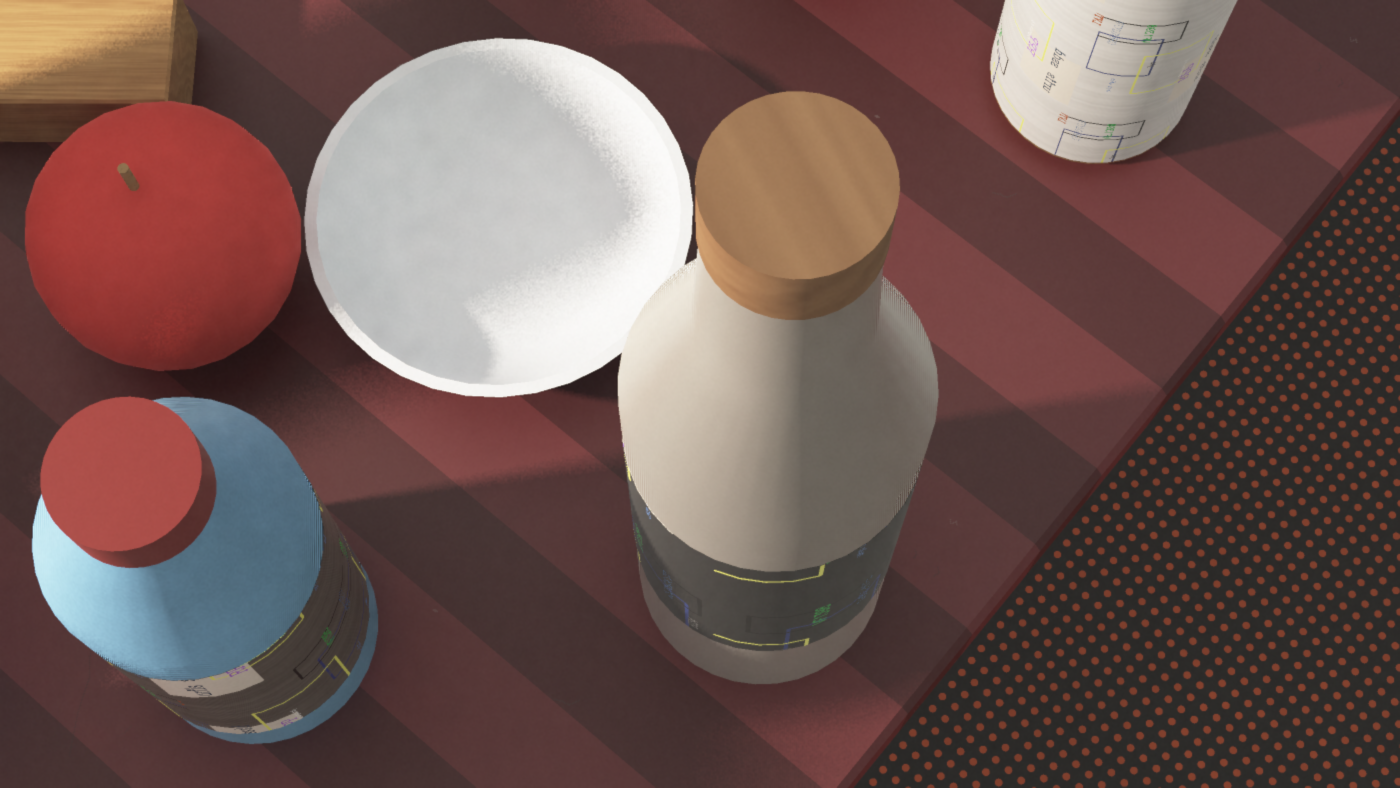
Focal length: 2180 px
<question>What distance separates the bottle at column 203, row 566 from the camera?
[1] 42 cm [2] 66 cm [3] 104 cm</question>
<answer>[1] 42 cm</answer>
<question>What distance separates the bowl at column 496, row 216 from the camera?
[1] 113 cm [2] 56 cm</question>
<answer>[2] 56 cm</answer>
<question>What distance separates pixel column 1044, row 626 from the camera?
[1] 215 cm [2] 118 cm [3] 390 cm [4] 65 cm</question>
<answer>[2] 118 cm</answer>
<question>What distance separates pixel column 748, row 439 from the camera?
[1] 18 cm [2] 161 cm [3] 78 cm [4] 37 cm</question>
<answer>[4] 37 cm</answer>
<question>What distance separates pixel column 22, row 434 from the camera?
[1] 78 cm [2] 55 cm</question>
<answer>[2] 55 cm</answer>
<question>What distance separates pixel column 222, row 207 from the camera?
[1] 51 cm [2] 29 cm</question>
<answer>[1] 51 cm</answer>
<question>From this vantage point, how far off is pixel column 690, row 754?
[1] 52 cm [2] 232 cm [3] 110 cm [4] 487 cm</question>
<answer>[1] 52 cm</answer>
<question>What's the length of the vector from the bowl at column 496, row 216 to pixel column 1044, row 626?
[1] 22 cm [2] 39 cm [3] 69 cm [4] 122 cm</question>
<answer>[3] 69 cm</answer>
